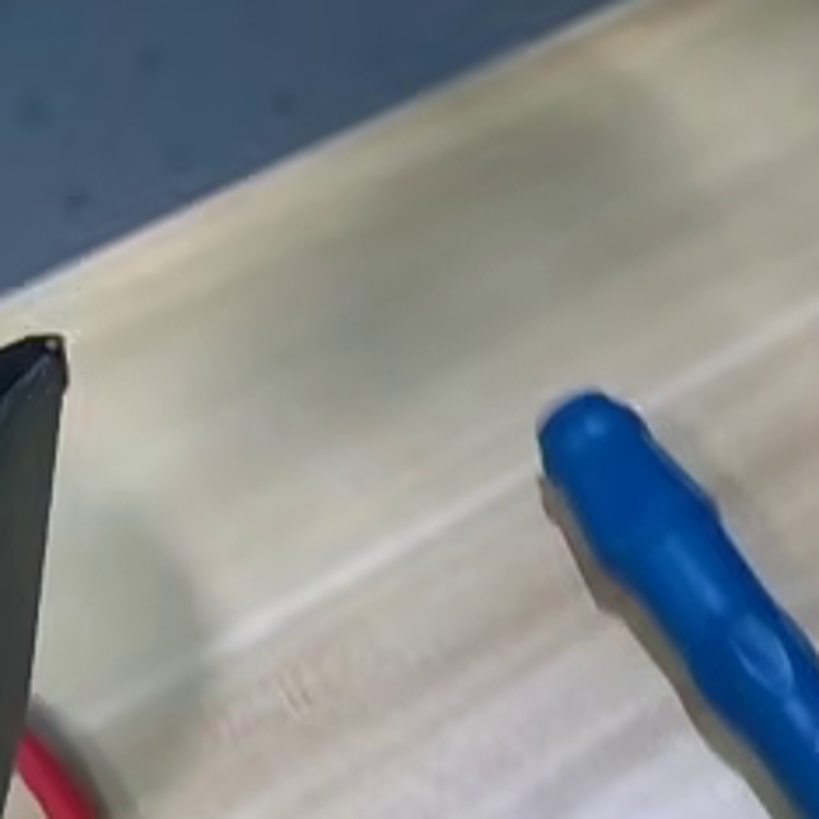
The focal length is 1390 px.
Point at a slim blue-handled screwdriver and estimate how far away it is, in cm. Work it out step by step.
Location: (652, 526)
Opposite edges: (699, 682), (785, 615)
Size in the image = sqrt((785 - 699)^2 + (682 - 615)^2) = 109 px
Physical size ≈ 1.7 cm
Depth = focal length * physical size / size in the image = 1390 * 1.7 / 109 = 21.7 cm
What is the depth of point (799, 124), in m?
0.311
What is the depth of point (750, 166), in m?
0.304
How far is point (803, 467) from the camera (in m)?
0.253
